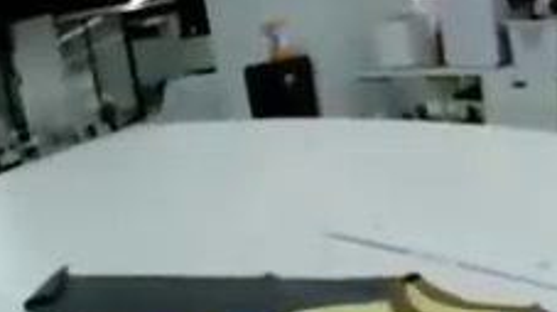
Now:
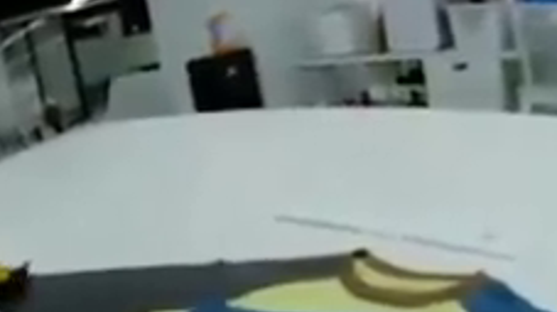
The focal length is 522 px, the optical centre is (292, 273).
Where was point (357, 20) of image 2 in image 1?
[415, 33]
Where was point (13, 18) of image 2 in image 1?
[71, 15]
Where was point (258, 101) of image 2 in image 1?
[315, 111]
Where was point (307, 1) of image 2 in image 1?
[367, 11]
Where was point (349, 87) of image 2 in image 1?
[406, 100]
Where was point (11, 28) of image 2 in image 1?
[69, 24]
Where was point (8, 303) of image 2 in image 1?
[43, 305]
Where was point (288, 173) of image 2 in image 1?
[341, 186]
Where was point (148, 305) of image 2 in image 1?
out of view
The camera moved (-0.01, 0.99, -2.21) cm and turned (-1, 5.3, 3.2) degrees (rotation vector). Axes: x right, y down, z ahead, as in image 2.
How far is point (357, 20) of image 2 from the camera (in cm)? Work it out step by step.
In image 1: (415, 33)
Lens distortion: too large to triangulate
Estimated depth ≈ 255.6 cm
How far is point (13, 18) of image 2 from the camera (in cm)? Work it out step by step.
In image 1: (71, 15)
Lens distortion: too large to triangulate
Estimated depth ≈ 420.6 cm
